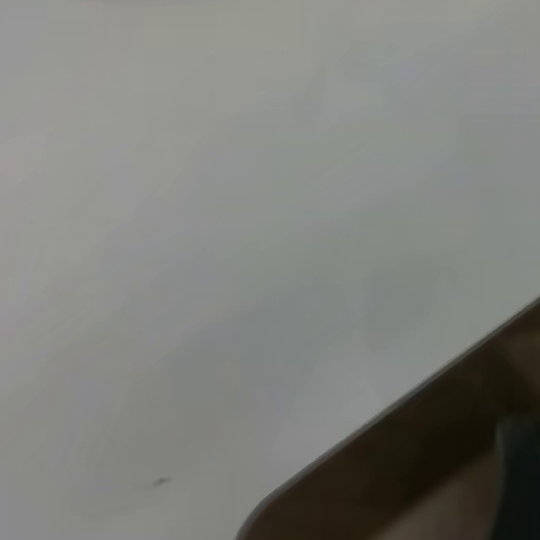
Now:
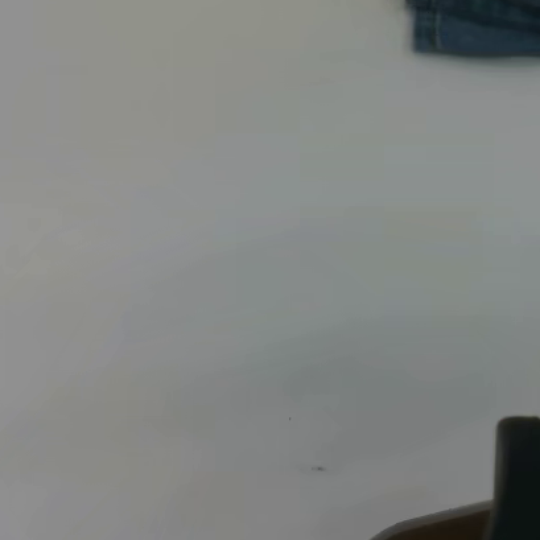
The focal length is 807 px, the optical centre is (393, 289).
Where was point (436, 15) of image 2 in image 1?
out of view
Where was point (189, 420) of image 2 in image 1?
[48, 486]
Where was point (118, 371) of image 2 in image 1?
out of view
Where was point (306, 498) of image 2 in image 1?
[206, 514]
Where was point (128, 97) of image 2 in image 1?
out of view
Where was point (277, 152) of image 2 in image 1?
[25, 160]
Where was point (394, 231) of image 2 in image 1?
[189, 206]
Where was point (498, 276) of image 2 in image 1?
[313, 218]
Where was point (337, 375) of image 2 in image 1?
[189, 379]
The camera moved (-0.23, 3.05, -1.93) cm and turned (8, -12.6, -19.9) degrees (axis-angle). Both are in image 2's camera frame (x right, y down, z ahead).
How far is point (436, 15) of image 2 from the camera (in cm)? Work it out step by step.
Match in image 1: out of view, so can't triangulate
Estimated depth ≈ 50.7 cm
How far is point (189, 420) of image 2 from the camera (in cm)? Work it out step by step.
Match in image 1: (48, 486)
Lens distortion: small
Without the rotation = (48, 486) rotated by (-8, 12.6, 19.9) degrees = (170, 492)
Shift in y = 492 - 420 = 72 px
Pixels from centre = 492 - 289 = 203 px
Depth = (focal length · move down - pixels from centre · move ahead) / shift = (807 · 3.05 - 203 · (-1.93)) / 72 = (2461.35 - (-391.79)) / 72 = 2853.14 / 72 = 39.6 cm
